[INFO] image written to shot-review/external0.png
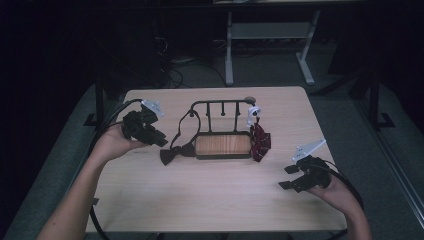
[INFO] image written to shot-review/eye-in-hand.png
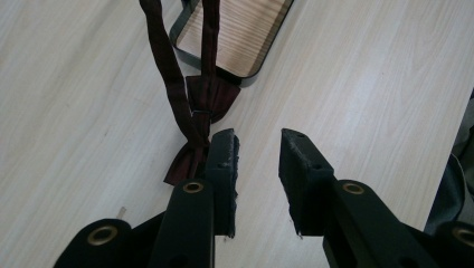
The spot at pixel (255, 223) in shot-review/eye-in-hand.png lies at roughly 24.6 centimetres from the camera.
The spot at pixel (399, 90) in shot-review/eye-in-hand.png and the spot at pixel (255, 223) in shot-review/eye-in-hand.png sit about 22.0 centimetres from each other.
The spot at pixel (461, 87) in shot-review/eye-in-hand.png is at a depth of 27.7 centimetres.
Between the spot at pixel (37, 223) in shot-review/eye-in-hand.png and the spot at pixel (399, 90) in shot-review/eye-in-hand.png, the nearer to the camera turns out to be the spot at pixel (37, 223) in shot-review/eye-in-hand.png.
